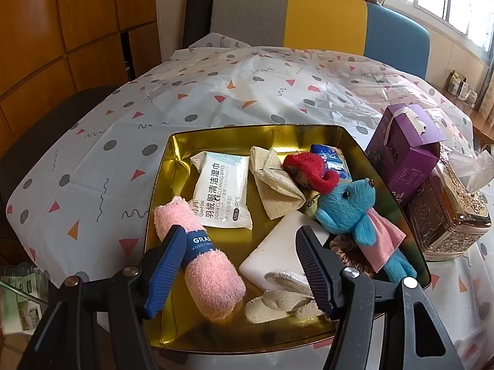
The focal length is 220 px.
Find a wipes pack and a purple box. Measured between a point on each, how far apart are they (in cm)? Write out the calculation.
Wipes pack: pixel (222, 194), depth ≈ 24.3 cm
Purple box: pixel (404, 151), depth ≈ 19.9 cm
Offset across the image ≈ 22.1 cm
Depth offset = 24.3 − 19.9 = 4.4 cm
Distance = √(offset across the image² + depth offset²) = √(22.1² + 4.4²) = 22.5 cm
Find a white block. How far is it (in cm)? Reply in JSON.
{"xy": [276, 252], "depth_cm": 20.7}
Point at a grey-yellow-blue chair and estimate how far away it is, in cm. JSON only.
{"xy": [311, 18], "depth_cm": 75.6}
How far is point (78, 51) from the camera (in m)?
0.668
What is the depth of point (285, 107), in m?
0.436
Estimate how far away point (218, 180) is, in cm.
25.0
